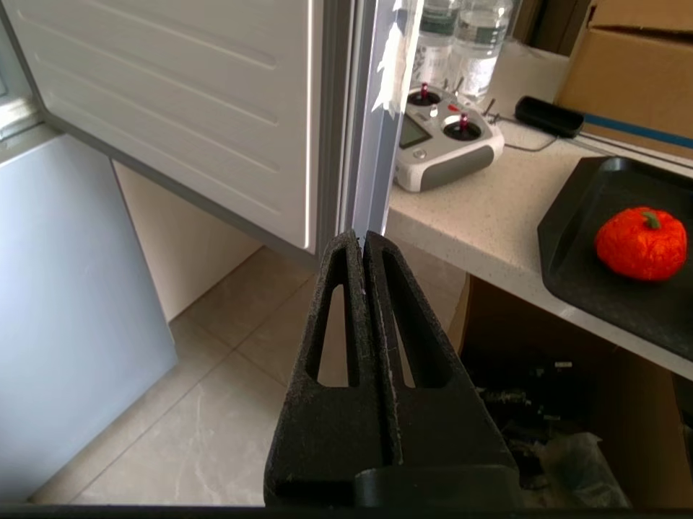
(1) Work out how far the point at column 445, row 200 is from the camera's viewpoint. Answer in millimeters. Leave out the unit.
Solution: 574
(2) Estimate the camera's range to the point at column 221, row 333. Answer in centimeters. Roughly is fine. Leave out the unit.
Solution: 138
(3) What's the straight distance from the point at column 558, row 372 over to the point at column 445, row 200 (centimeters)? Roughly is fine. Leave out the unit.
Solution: 89
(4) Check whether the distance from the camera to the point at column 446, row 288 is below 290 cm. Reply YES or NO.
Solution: YES
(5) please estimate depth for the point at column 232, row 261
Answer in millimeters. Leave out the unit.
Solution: 1403
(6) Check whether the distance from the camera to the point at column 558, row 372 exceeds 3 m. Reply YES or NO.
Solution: NO
